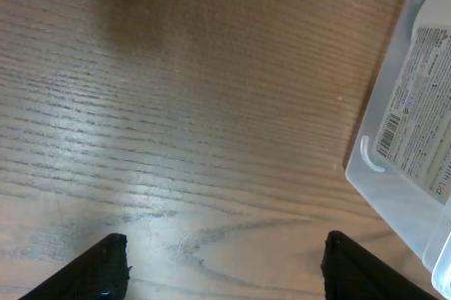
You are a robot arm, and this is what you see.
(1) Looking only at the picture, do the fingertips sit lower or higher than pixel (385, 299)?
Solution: higher
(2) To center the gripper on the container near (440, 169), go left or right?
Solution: right
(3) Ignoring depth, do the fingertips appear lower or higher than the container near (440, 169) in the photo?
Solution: lower
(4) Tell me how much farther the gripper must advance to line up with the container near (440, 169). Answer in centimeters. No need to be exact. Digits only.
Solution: 5
